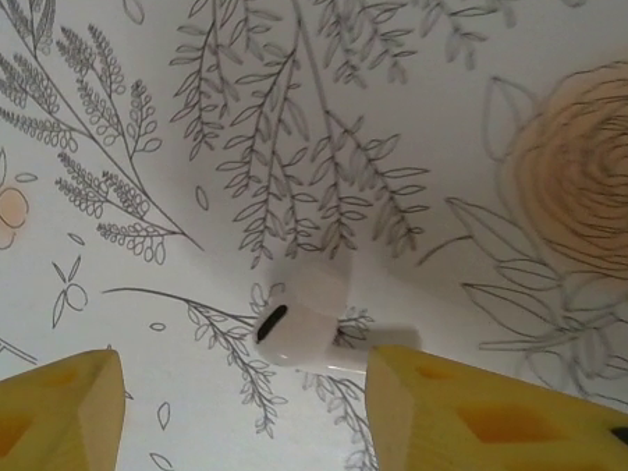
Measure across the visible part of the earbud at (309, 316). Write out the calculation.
Physical size ≈ 2.1 cm
Endpoints: (309, 265), (309, 371)
Size in the image = 371 − 265 = 106 px
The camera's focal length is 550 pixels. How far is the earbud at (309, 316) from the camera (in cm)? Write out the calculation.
Distance = focal length × physical size / size in the image = 550 × 2.1 / 106 = 10.9 cm
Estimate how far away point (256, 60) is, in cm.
11.9
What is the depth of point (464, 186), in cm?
10.7
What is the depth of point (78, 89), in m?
0.135
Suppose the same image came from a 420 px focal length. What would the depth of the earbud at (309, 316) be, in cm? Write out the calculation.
Distance = focal length × physical size / size in the image = 420 × 2.1 / 106 = 8.3 cm
